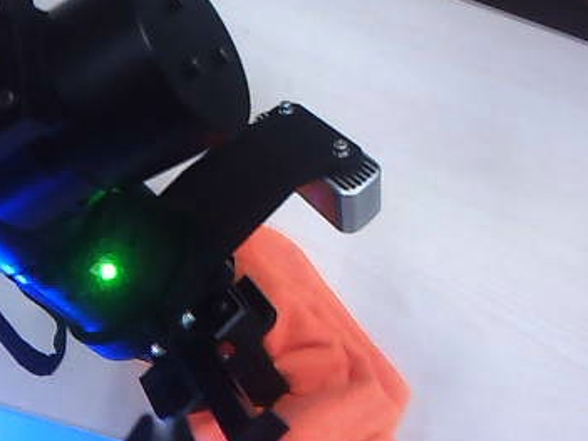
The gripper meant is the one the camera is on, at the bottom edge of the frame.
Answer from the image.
Is the rag at [315, 391] sitting left or right of the fingertips? right
How much farther forward along the approach axis is the rag at [315, 391] than the fingertips in centimetres? 16.2 centimeters
